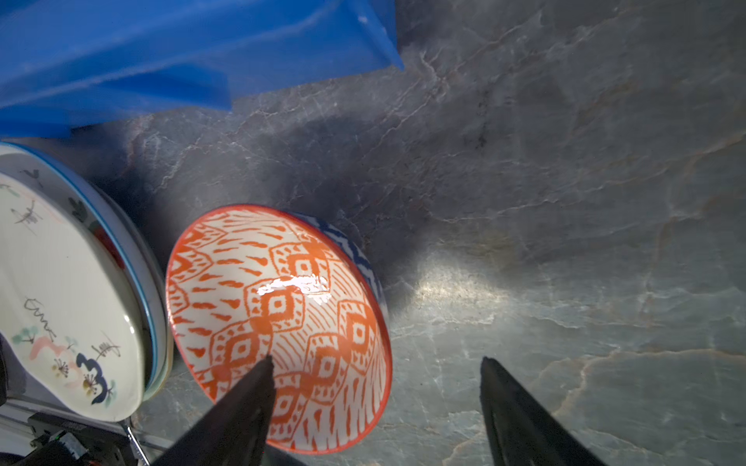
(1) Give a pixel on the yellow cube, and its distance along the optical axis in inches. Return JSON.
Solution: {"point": null, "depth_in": null}
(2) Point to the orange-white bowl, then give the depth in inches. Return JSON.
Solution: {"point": [274, 307], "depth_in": 6.5}
